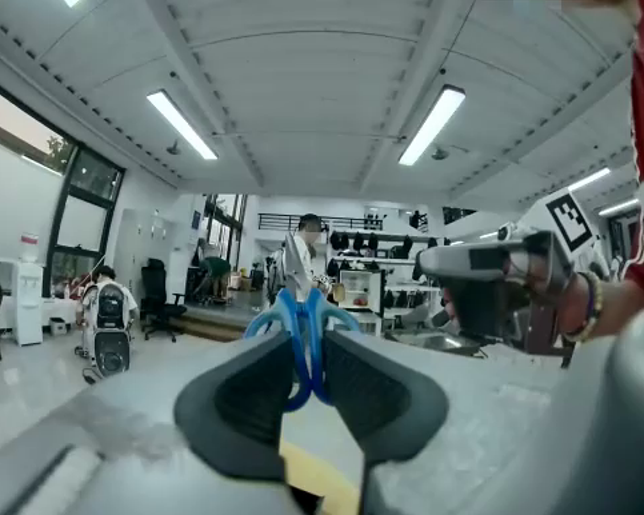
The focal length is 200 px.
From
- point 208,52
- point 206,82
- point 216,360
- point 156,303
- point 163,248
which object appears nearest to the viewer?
point 216,360

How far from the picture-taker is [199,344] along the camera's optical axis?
2407mm

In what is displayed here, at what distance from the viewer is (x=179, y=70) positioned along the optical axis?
0.941m

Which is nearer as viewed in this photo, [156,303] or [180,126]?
[180,126]

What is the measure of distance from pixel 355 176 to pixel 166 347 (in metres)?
3.776

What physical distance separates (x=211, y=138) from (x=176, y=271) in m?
2.470

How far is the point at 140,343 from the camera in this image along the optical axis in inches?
74.40

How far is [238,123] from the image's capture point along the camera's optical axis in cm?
191.1

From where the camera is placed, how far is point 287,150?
2499mm

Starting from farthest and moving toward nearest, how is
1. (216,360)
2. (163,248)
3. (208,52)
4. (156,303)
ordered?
1. (163,248)
2. (156,303)
3. (208,52)
4. (216,360)

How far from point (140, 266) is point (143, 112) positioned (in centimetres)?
214.6

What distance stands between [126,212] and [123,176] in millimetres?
665

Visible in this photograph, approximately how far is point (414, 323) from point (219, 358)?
2944 millimetres

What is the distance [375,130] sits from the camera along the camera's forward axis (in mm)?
2036

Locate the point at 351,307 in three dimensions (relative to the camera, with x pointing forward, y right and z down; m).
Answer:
(2.371, 0.346, 0.589)

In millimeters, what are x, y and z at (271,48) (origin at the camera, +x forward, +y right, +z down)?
(1029, -351, -1605)

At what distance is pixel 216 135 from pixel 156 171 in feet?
6.008

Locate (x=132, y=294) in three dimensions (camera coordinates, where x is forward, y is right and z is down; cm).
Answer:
(218.4, -268.6, 63.2)

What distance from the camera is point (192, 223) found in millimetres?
4101

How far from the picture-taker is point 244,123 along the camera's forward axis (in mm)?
1924

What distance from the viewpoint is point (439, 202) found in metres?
3.465

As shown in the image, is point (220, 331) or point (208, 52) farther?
point (220, 331)
